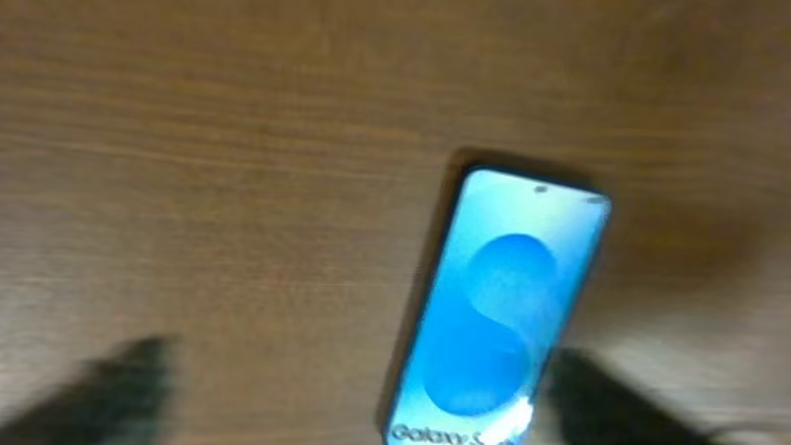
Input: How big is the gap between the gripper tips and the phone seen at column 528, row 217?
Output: The gap between the jaw tips and the phone seen at column 528, row 217 is about 0.156 m.
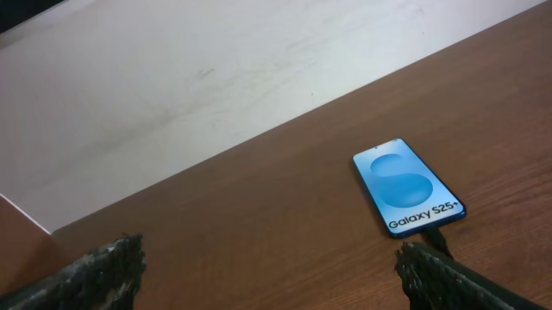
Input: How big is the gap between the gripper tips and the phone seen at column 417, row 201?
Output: The gap between the jaw tips and the phone seen at column 417, row 201 is about 0.253 m.
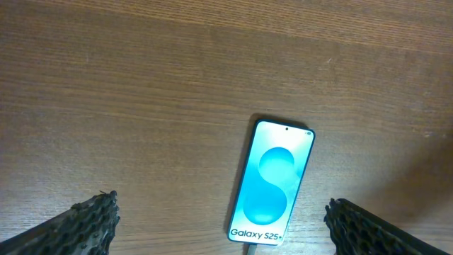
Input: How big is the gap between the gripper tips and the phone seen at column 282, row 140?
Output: The gap between the jaw tips and the phone seen at column 282, row 140 is about 0.186 m.
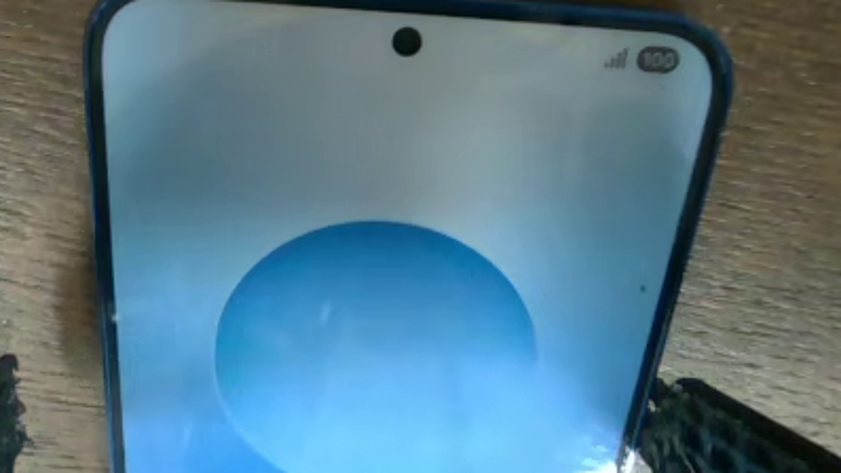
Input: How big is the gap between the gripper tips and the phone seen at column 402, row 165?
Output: The gap between the jaw tips and the phone seen at column 402, row 165 is about 0.036 m.
